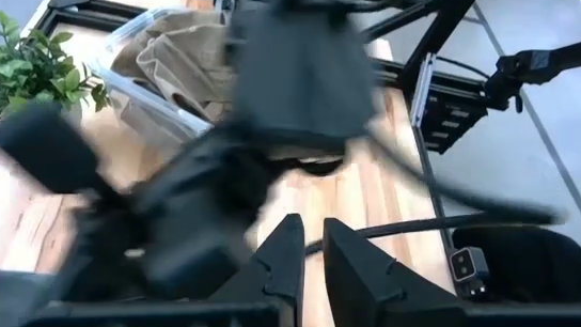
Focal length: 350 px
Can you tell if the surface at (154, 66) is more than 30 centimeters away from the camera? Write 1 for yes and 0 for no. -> 1
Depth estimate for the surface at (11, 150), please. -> 14.9 centimeters.
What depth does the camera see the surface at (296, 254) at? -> 7.8 centimeters.
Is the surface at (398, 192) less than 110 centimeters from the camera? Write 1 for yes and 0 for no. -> 1
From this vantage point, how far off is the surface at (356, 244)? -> 8.4 centimeters.
